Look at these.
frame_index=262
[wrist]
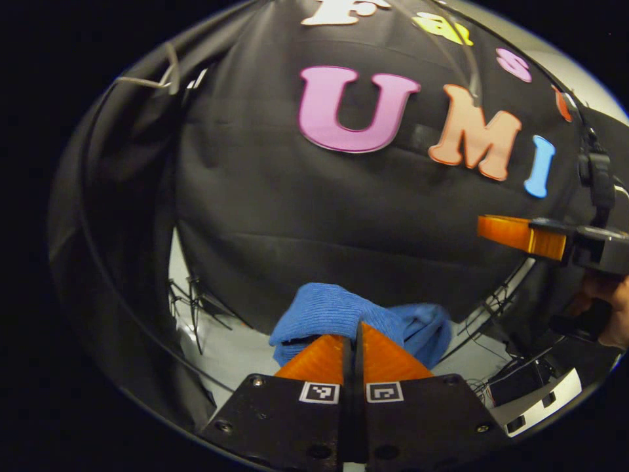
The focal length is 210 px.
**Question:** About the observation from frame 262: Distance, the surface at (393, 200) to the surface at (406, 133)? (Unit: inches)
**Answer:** 8

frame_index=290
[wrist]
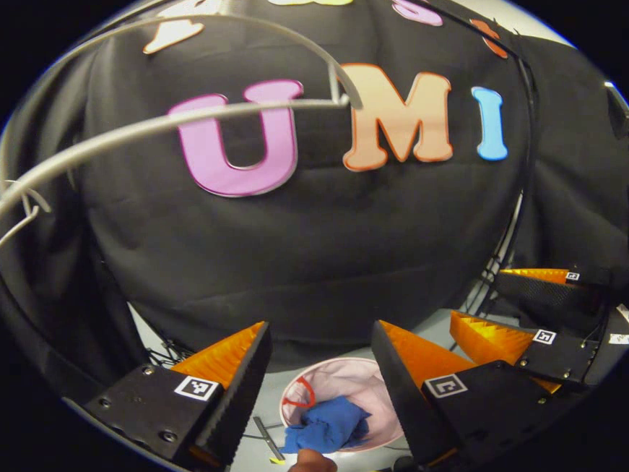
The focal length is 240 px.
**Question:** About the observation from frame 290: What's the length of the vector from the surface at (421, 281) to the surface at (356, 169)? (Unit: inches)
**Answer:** 19

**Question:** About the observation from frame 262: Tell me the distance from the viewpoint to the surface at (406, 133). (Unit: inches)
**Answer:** 17

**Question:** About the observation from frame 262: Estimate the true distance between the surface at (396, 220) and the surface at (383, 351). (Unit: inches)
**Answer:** 19

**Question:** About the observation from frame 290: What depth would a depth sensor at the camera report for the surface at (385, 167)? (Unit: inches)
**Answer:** 20

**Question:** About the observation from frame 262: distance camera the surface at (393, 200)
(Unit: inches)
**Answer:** 20

